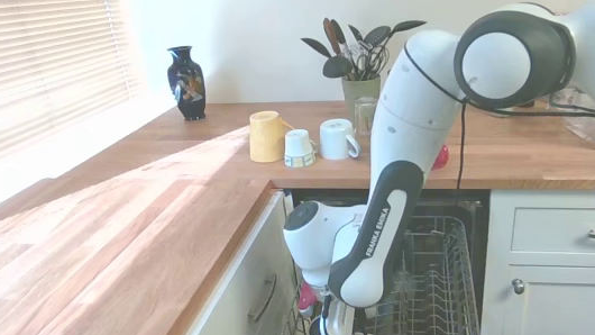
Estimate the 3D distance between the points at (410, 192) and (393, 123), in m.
0.096
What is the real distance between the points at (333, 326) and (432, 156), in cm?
35.5
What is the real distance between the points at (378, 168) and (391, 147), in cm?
3.3
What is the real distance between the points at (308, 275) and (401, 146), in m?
0.319
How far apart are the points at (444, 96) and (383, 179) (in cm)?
13.4
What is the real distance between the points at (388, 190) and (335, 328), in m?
0.308
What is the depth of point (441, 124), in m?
0.595
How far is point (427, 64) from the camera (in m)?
0.557
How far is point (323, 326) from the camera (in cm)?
75.0
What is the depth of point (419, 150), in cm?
60.0
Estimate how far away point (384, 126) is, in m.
0.608
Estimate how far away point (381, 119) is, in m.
0.613
